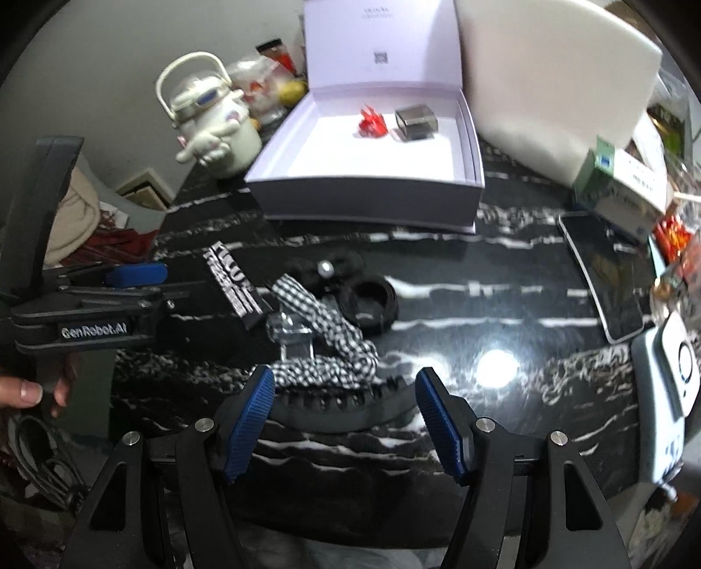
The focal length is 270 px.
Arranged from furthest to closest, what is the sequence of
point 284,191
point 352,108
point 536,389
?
point 352,108 → point 284,191 → point 536,389

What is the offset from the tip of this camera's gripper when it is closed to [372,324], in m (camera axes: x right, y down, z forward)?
(0.017, -0.019, 0.060)

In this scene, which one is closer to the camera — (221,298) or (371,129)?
(221,298)

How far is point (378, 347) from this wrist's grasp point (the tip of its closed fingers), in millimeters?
79

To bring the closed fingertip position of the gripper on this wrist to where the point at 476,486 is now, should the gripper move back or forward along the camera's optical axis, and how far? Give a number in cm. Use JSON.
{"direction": "back", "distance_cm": 7.9}

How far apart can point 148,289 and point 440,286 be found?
0.211 meters

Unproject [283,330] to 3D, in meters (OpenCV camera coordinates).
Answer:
(-0.048, 0.024, 0.201)

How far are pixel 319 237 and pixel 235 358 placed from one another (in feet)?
0.460

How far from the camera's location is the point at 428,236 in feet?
0.782

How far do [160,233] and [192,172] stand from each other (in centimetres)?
13.9

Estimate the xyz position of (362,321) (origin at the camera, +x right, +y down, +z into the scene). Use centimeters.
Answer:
(1.2, 1.6, 19.0)

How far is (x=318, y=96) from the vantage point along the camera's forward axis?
325 mm

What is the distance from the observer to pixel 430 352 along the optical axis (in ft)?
0.639

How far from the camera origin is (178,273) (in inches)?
11.26

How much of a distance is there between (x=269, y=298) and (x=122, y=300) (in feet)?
0.492

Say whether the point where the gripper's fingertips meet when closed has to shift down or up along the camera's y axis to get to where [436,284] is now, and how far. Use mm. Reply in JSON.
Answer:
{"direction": "up", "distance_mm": 49}

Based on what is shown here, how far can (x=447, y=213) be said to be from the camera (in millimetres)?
221

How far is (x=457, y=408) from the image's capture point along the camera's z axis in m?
0.084

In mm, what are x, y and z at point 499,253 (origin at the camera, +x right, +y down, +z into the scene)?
(140, -41, 216)

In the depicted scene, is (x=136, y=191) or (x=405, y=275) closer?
(x=405, y=275)

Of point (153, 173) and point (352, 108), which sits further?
point (153, 173)

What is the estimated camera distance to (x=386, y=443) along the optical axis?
0.173 m

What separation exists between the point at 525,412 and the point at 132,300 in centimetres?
26.1

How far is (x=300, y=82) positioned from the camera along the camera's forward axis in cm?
37.4

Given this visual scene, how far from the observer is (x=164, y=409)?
0.704 ft

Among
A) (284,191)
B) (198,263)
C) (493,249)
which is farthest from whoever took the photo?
(198,263)

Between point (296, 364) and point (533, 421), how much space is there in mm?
188
